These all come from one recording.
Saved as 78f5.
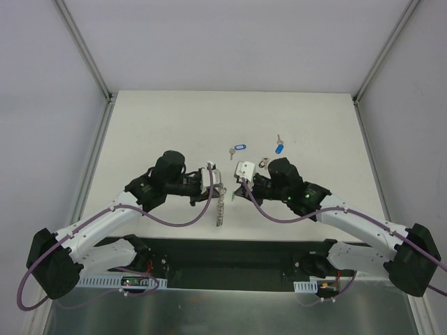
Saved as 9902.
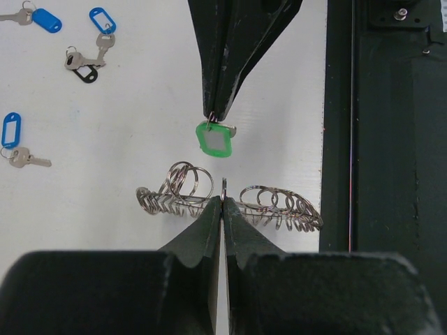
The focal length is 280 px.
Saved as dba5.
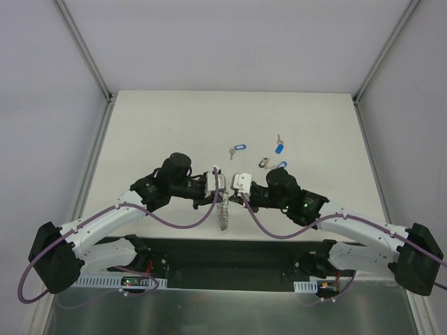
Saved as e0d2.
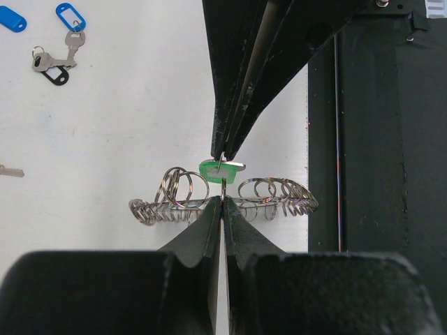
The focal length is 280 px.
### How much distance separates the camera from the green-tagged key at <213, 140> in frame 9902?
17.8 centimeters

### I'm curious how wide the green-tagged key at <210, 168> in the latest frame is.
2.1 centimeters

